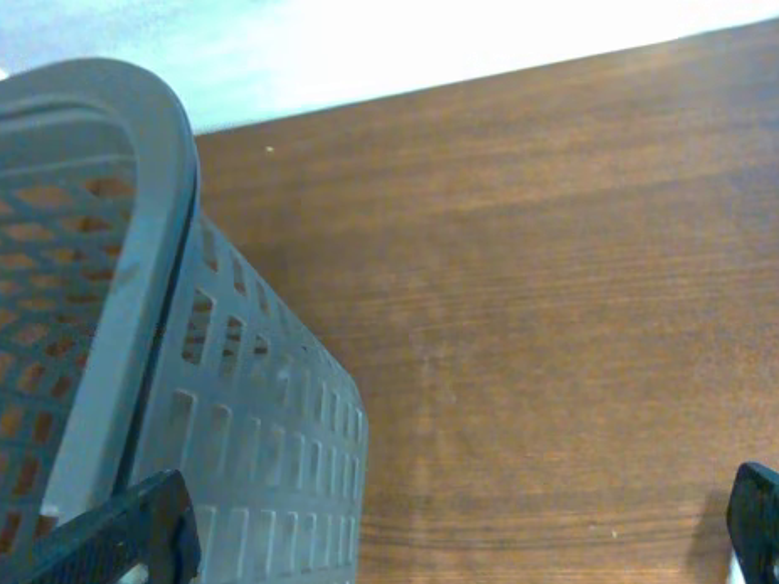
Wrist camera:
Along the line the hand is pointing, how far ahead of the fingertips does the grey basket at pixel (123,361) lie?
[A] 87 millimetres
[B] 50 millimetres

[B] 50 millimetres

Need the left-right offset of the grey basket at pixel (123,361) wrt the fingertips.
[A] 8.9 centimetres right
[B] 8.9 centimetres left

[B] 8.9 centimetres left

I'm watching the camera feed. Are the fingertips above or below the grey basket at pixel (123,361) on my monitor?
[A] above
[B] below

[B] below

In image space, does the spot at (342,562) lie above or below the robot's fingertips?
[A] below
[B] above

[A] below

